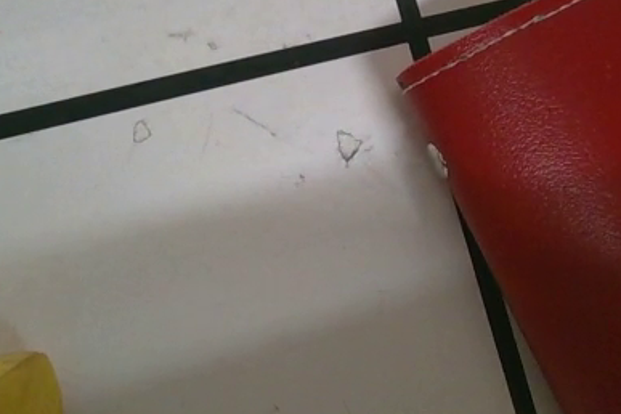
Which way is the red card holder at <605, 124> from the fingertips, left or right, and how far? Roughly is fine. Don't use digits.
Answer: Four centimetres right.
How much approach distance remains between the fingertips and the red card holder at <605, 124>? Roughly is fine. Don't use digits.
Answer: Three centimetres.
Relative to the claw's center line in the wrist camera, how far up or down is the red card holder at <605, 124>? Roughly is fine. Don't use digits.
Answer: Three centimetres up.
